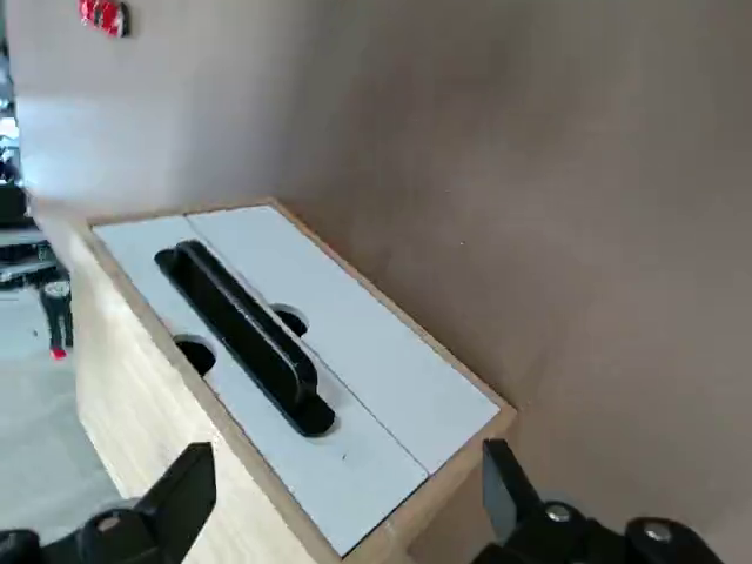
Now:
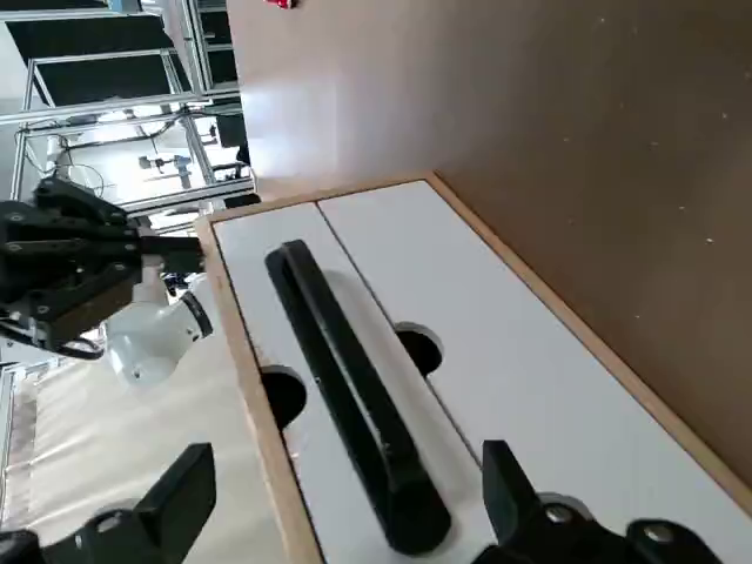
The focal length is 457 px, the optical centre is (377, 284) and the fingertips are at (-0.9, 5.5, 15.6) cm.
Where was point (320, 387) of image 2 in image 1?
[225, 345]
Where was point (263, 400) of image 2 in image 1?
[183, 356]
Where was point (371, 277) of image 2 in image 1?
[246, 273]
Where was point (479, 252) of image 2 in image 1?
[321, 258]
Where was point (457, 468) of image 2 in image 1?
[331, 388]
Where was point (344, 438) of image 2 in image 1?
[254, 376]
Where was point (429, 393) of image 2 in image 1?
[304, 347]
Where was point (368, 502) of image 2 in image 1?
[279, 411]
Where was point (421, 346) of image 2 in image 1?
[290, 320]
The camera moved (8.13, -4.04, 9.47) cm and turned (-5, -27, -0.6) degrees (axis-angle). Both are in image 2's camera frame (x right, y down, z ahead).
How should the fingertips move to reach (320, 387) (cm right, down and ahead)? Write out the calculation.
Same point in image 1: (225, 345)
Lens distortion: small
Without the rotation = (225, 345) rotated by (5, 27, 0.6) degrees = (446, 302)
Shift in x = 446 − 320 = 126 px
Pixels from centre = 446 − 377 = 69 px
Depth = (focal length × move right − pixels from centre × move ahead) / shift = (457 × 8.13 − 69 × 9.47) / 126 = (3715.41 − 653.43) / 126 = 3061.98 / 126 = 24.3 cm
Right of the camera = (x − centre x) × depth / focal length = (320 − 377) × 24.3 / 457 = -3.0 cm
Down from the camera = (y − centre y) × depth / focal length = (387 − 284) × 24.3 / 457 = 5.5 cm
Offset = (right, down, depth) − fingertips = (-3.0, 5.5, 24.3) − (-0.9, 5.5, 15.6) = (-2.1, 0.0, 8.7) cm
Between the fingers? no
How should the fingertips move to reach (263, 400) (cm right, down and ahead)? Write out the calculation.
Same point in image 1: (183, 356)
Lens distortion: small
Without the rotation = (183, 356) rotated by (5, 27, 0.6) degrees = (409, 310)
Shift in x = 409 − 263 = 146 px
Pixels from centre = 409 − 377 = 32 px
Depth = (focal length × move right − pixels from centre × move ahead) / shift = (457 × 8.13 − 32 × 9.47) / 146 = (3715.41 − 303.04) / 146 = 3412.37 / 146 = 23.4 cm
Right of the camera = (x − centre x) × depth / focal length = (263 − 377) × 23.4 / 457 = -5.8 cm
Down from the camera = (y − centre y) × depth / focal length = (400 − 284) × 23.4 / 457 = 5.9 cm
Offset = (right, down, depth) − fingertips = (-5.8, 5.9, 23.4) − (-0.9, 5.5, 15.6) = (-4.9, 0.4, 7.8) cm
Between the fingers? no
